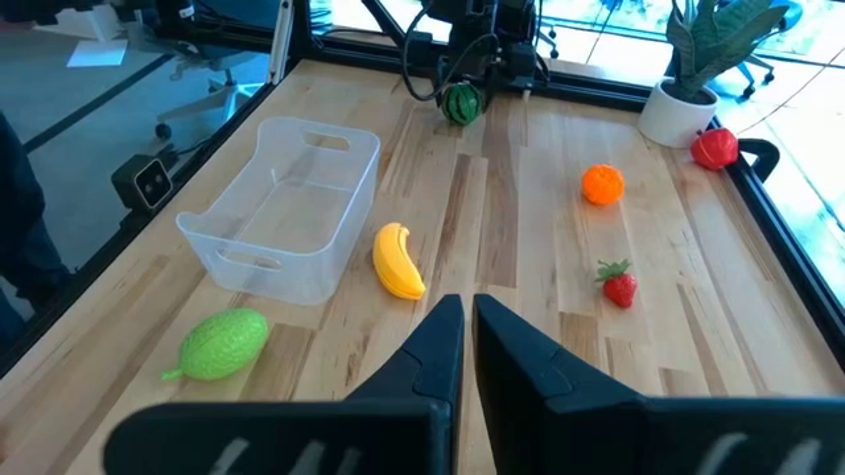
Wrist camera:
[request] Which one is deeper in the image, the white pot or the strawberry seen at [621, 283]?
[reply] white pot
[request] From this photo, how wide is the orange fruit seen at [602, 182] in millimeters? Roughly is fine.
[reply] 50
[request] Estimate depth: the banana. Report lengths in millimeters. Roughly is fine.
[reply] 414
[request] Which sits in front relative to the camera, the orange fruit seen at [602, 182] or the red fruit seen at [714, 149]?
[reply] orange fruit
